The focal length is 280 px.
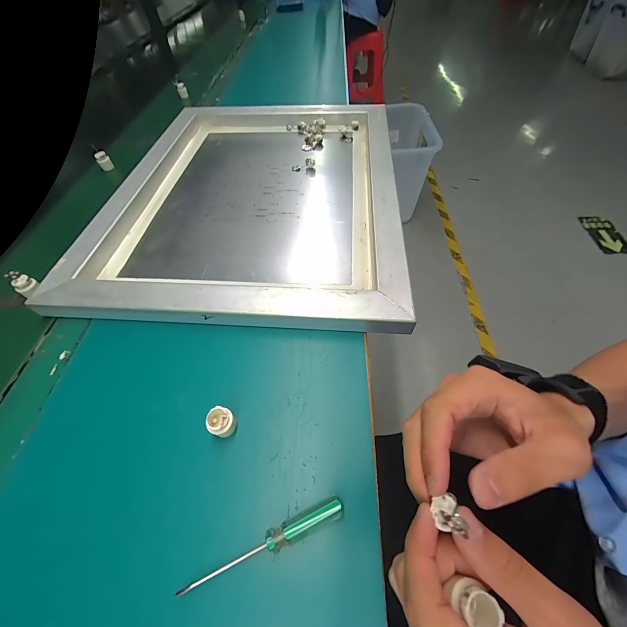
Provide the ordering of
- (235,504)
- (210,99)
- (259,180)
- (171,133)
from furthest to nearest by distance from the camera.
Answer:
1. (210,99)
2. (171,133)
3. (259,180)
4. (235,504)

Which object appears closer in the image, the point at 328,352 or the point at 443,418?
the point at 443,418

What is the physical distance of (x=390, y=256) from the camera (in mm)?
326

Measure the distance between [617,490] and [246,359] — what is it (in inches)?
14.51

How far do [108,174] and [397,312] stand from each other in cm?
61.5

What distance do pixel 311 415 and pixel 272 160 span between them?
0.454 m

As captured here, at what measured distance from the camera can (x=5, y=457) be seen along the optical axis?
0.244 m

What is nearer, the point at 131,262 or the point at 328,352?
the point at 328,352

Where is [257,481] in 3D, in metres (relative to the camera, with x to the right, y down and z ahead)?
(-0.045, 0.136, 0.230)

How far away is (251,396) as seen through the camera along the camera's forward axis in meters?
0.265

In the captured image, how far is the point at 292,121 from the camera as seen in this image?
1.894ft

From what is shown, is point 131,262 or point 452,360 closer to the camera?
point 131,262

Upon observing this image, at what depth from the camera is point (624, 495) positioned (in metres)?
0.260

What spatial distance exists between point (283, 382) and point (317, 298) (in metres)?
0.092

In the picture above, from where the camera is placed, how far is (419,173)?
1305 mm

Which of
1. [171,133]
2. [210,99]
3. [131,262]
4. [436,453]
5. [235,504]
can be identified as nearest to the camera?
[436,453]

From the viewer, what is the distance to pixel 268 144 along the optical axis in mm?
565

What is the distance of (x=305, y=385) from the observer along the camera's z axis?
27.0 cm

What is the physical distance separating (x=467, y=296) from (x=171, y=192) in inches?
46.05

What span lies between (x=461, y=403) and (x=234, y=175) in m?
0.485

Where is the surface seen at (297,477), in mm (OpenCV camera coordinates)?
(-13, 130, 227)

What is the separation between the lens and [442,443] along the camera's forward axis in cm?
16.4

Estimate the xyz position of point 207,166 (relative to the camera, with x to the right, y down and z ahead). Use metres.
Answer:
(-0.189, -0.263, 0.510)
